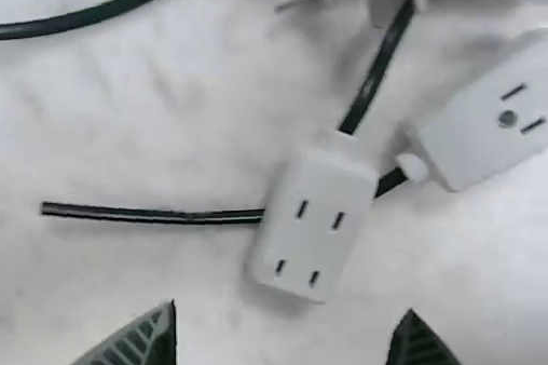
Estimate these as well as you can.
the plug at (324, 191) - width - 3.1 centimetres.
the plug at (324, 191) real-world length - 5.7 centimetres.
the plug at (324, 191) z distance from camera - 15.8 centimetres.
